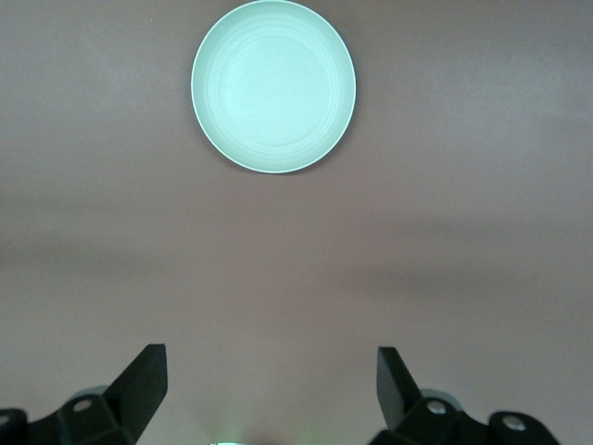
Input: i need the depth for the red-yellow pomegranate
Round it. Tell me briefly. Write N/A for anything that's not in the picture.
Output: N/A
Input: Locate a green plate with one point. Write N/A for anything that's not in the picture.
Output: (273, 85)
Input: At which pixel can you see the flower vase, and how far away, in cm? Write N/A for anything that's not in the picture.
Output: N/A
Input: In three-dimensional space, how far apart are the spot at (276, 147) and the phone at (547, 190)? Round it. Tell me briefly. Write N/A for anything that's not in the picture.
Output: N/A
